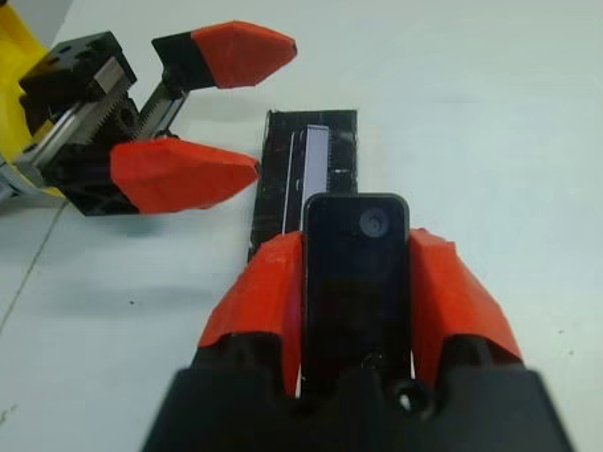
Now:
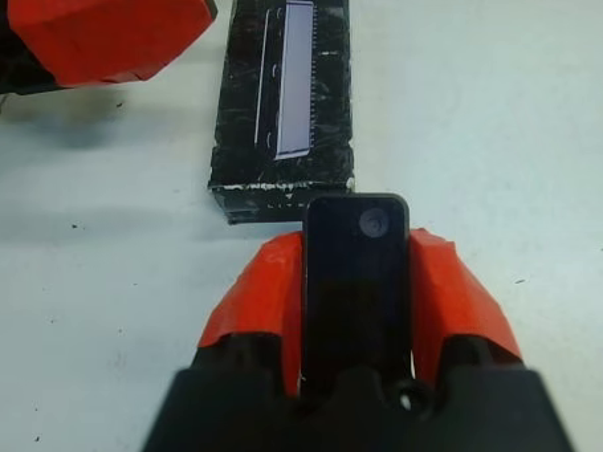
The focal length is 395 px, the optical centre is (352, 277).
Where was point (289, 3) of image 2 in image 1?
[310, 127]
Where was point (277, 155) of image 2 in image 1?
hidden
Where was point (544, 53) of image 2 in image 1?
[514, 164]
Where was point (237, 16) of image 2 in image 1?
[269, 138]
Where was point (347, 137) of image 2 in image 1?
hidden
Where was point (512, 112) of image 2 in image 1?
[487, 214]
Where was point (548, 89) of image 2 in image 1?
[516, 195]
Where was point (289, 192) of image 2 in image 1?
hidden
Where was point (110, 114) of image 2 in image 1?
hidden
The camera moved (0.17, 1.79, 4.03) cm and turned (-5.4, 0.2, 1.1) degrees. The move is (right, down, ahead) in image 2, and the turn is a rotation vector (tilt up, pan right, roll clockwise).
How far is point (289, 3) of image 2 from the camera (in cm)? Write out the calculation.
Match in image 1: (310, 127)
Lens distortion: small
Corrected for the turn = (310, 127) rotated by (5.4, -0.2, -1.1) degrees = (303, 84)
Shift in y = 84 - 3 = 81 px
Pixels from centre = 84 - 277 = -193 px
Depth = (focal length * move down - pixels from centre * move ahead) / shift = (395 * 1.79 - (-193) * 4.03) / 81 = (707.05 - (-777.79)) / 81 = 1484.84 / 81 = 18.3 cm
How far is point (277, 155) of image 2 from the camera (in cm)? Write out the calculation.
Match in image 1: hidden, so can't triangulate
Estimated depth ≈ 14.9 cm
